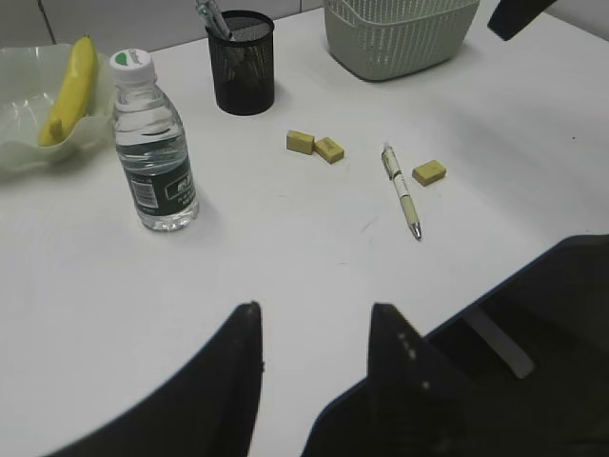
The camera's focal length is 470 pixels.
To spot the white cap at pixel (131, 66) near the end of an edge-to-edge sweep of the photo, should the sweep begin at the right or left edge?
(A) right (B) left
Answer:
(A)
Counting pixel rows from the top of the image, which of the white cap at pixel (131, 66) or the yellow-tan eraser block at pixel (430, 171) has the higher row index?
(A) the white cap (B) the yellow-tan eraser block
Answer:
(B)
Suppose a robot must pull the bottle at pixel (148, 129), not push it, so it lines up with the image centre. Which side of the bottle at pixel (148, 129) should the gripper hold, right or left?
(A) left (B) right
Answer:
(B)
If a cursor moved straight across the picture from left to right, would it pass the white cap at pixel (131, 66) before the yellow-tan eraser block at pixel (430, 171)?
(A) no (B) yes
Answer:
(B)
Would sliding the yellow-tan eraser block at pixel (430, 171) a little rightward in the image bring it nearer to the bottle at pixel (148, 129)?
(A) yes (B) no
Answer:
(B)
